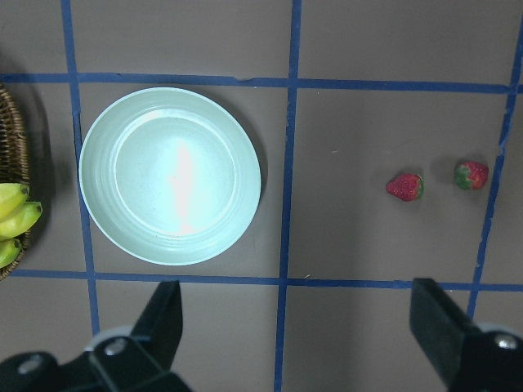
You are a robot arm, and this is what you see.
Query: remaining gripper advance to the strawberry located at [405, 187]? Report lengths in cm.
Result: Around 26 cm to go.
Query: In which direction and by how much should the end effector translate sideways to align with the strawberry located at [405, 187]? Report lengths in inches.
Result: Looks like 5 in to the right.
